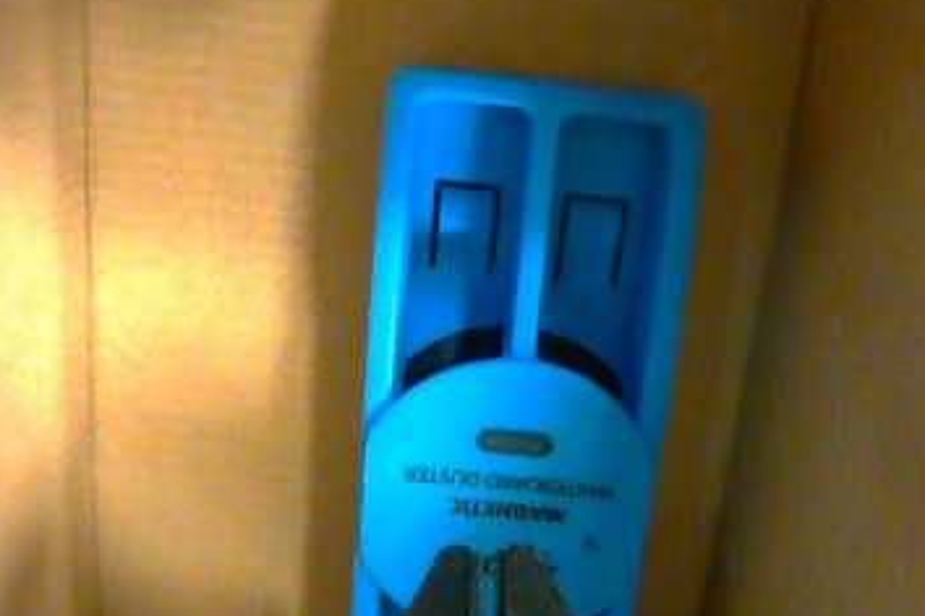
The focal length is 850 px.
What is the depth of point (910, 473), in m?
0.109
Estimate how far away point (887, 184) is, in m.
0.120
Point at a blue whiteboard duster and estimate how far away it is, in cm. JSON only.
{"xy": [539, 170], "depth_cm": 13.5}
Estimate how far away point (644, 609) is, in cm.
18.2
